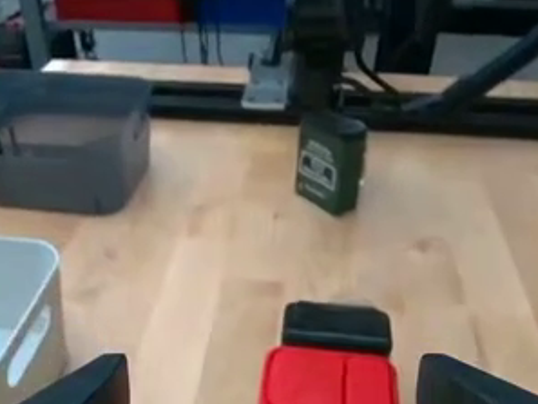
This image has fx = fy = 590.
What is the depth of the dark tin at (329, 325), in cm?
30.9
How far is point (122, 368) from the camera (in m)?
0.101
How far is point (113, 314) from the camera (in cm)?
43.9
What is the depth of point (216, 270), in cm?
47.8
